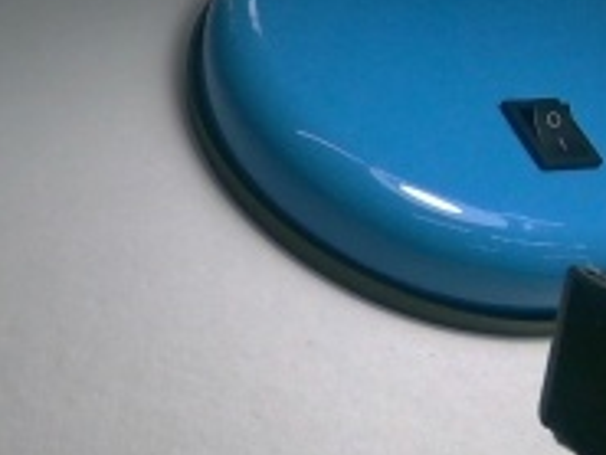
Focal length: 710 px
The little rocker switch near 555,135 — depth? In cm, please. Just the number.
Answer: 17.4
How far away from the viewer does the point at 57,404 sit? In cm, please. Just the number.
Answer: 12.6
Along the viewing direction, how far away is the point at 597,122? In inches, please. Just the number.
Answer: 7.2
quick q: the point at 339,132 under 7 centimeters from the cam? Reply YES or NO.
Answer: NO
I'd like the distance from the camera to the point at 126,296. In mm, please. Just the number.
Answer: 145
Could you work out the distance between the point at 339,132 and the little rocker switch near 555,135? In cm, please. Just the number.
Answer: 5.0
